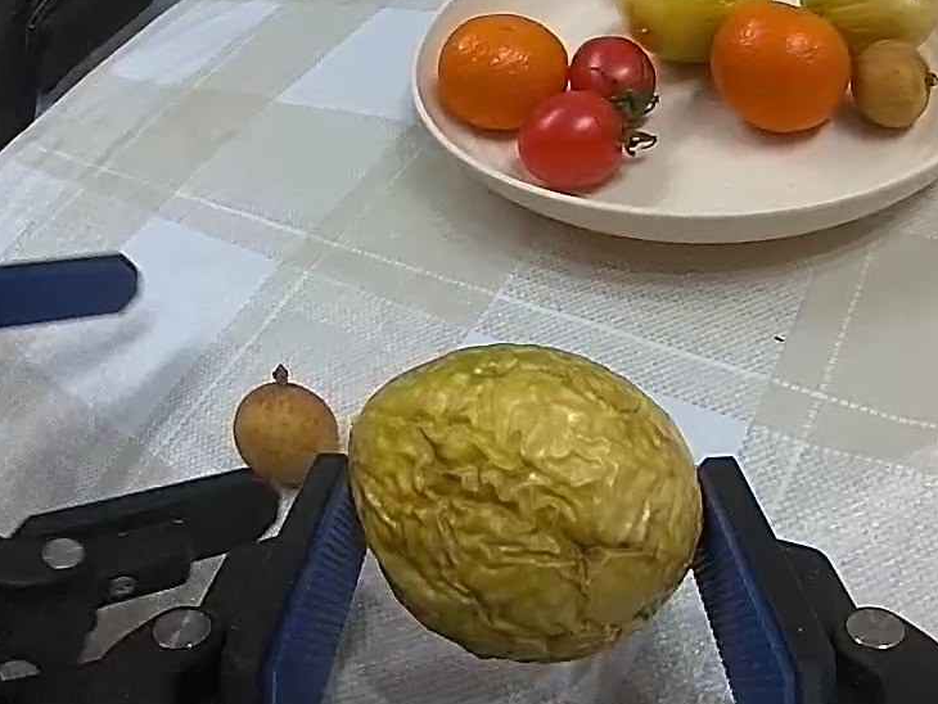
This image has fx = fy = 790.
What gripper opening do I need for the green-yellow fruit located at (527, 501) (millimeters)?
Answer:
about 45 mm
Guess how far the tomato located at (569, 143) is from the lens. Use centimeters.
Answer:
about 23.9 cm
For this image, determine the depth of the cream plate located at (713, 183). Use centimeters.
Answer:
about 24.5 cm
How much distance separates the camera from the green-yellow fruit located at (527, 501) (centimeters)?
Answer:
about 9.6 cm
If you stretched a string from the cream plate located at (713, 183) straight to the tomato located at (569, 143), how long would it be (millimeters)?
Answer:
about 48 mm
